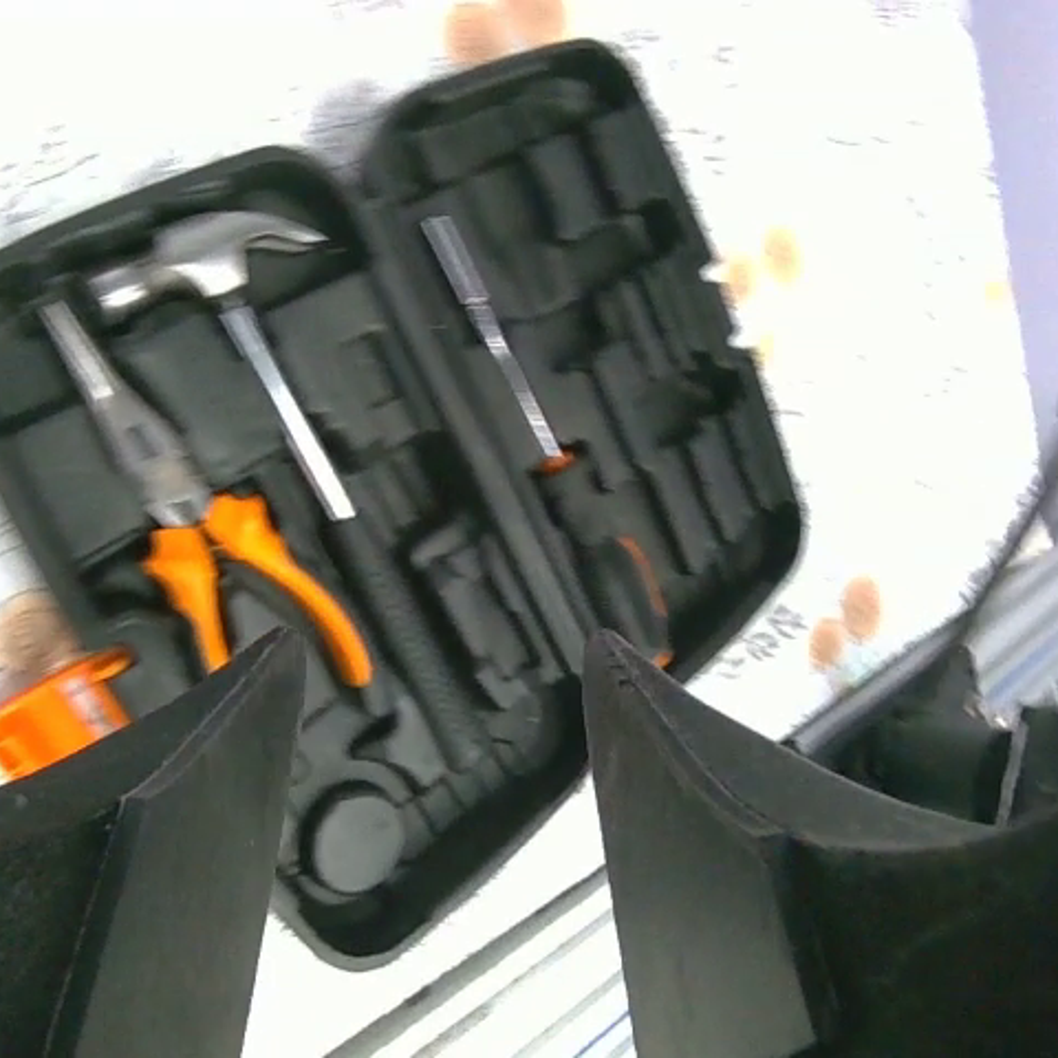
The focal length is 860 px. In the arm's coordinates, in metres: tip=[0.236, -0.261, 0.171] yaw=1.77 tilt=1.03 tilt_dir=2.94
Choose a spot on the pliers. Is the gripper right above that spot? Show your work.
Pliers: at (199, 523)
Where the gripper would land: (203, 614)
Error right in the image ≈ 0.000 m
Error up in the image ≈ 0.027 m
Image right, in the arm's axes = (cos(yaw), sin(yaw)) = (cos(1.77), sin(1.77)) = (-0.198, 0.980)
Image up, in the arm's axes = (-sin(yaw), cos(yaw)) = (-0.980, -0.198)
Move = error right * image right + error up * image up = 0.000 * (-0.198, 0.980) + 0.027 * (-0.980, -0.198) = (-0.026, -0.005) m
New position = tip + move = (0.236, -0.261) + (-0.026, -0.005) = (0.210, -0.266) m
Length of the move = sqrt((-0.026)^2 + (-0.005)^2) = 0.026 m
Lined up (within 0.02 m)? 0.026 >= 0.02, so no
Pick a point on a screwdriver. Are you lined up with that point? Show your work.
Screwdriver: at (624, 594)
Where the gripper would land: (203, 614)
Error right in the image ≈ 0.164 m
Error up in the image ≈ 0.004 m
Image right, in the arm's axes = (cos(yaw), sin(yaw)) = (cos(1.77), sin(1.77)) = (-0.198, 0.980)
Image up, in the arm's axes = (-sin(yaw), cos(yaw)) = (-0.980, -0.198)
Move = error right * image right + error up * image up = 0.164 * (-0.198, 0.980) + 0.004 * (-0.980, -0.198) = (-0.036, 0.160) m
New position = tip + move = (0.236, -0.261) + (-0.036, 0.160) = (0.200, -0.101) m
Length of the move = sqrt((-0.036)^2 + 0.160^2) = 0.164 m
Lined up (within 0.02 m)? 0.164 >= 0.02, so no
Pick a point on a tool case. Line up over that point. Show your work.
Tool case: at (536, 148)
Where the gripper would land: (203, 614)
Error right in the image ≈ 0.128 m
Error up in the image ≈ 0.178 m
Image right, in the arm's axes = (cos(yaw), sin(yaw)) = (cos(1.77), sin(1.77)) = (-0.198, 0.980)
Image up, in the arm's axes = (-sin(yaw), cos(yaw)) = (-0.980, -0.198)
Move = error right * image right + error up * image up = 0.128 * (-0.198, 0.980) + 0.178 * (-0.980, -0.198) = (-0.200, 0.090) m
New position = tip + move = (0.236, -0.261) + (-0.200, 0.090) = (0.036, -0.171) m
Length of the move = sqrt((-0.200)^2 + 0.090^2) = 0.219 m
Lined up before moving (within 0.02 m)? 0.219 >= 0.02, so no
